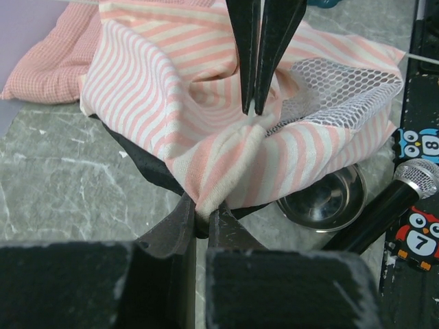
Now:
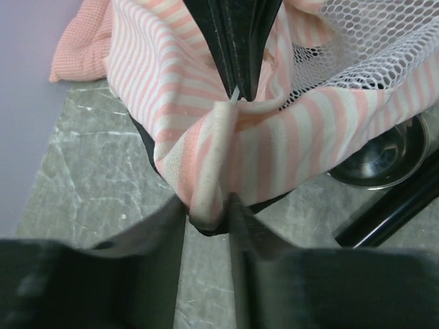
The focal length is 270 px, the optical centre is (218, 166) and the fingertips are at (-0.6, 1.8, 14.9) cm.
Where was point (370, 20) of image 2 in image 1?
[330, 81]
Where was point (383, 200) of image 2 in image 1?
[332, 242]
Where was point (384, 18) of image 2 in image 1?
[340, 80]
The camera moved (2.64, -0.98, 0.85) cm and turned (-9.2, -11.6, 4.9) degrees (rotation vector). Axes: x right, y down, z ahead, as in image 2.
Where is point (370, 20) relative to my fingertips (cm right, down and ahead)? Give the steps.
In image 1: (330, 81)
Lens distortion: too large to triangulate
Depth by eye ≈ 24.9 cm
Right of the camera ≈ 14.3 cm
Down from the camera ≈ -13.6 cm
Offset = (right, down, depth) − fingertips = (14.3, -13.6, 24.9) − (-0.6, 1.8, 14.9) = (14.9, -15.4, 10.0) cm
Is that point where the fingertips would close? no
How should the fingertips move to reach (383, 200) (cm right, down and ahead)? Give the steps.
In image 1: (332, 242)
Lens distortion: small, but the shift is too small to rely on once the turn is undone
Depth by eye ≈ 29.7 cm
Right of the camera ≈ 18.4 cm
Down from the camera ≈ 3.8 cm
Offset = (right, down, depth) − fingertips = (18.4, 3.8, 29.7) − (-0.6, 1.8, 14.9) = (19.0, 2.0, 14.8) cm
Is that point where the fingertips would close? no
